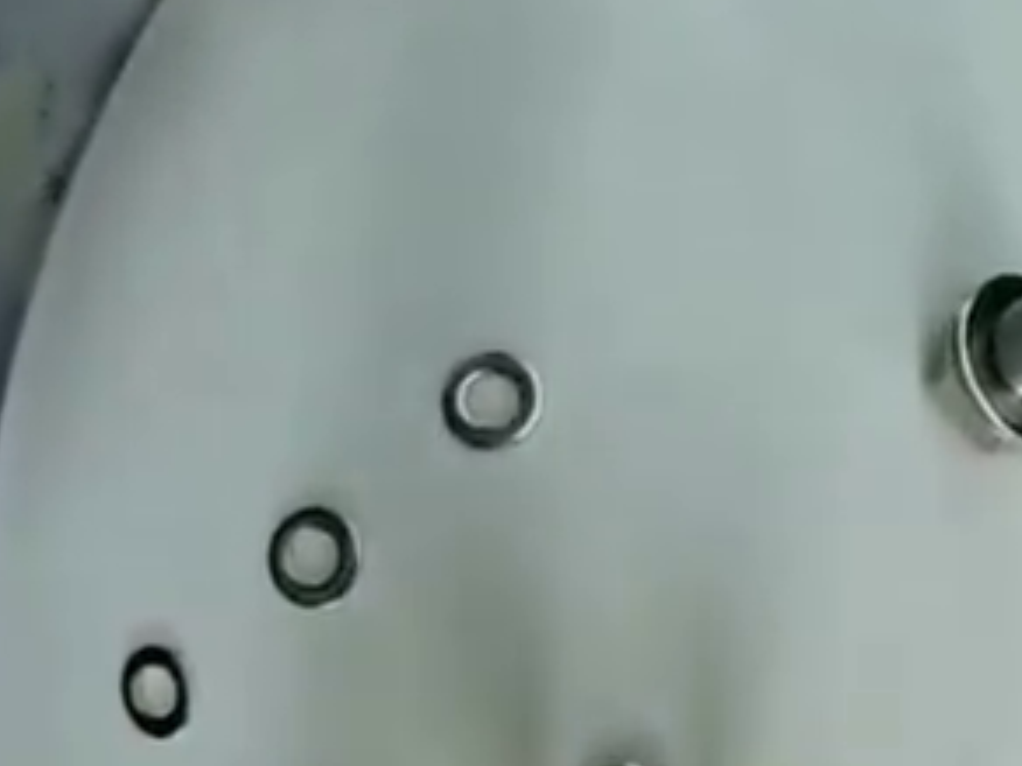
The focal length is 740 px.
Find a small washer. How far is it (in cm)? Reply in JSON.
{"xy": [491, 365], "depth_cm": 13.9}
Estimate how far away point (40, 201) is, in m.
0.156
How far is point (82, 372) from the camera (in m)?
0.142
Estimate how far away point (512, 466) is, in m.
0.135
